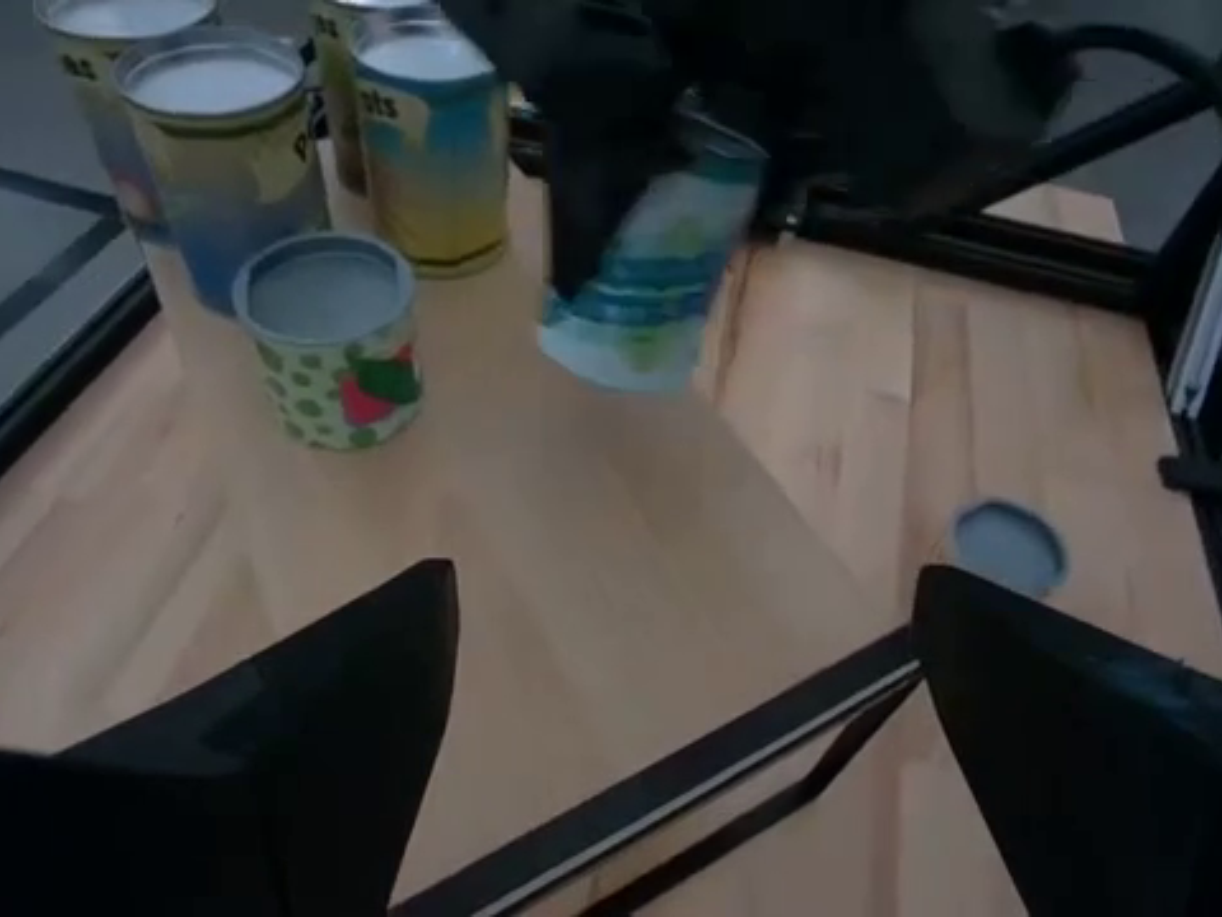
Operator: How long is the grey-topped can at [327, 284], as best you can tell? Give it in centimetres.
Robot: I'd say 8.3 centimetres.
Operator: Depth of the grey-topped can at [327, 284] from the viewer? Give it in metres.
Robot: Looks like 0.308 metres.
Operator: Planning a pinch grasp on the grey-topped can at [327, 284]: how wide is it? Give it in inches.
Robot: My estimate is 2.1 inches.
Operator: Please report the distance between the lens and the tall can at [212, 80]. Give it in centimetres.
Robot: It's 30.5 centimetres away.
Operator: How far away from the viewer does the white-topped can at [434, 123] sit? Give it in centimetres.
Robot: That's 33.4 centimetres.
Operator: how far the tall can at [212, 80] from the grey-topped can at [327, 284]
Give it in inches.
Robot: 3.4 inches
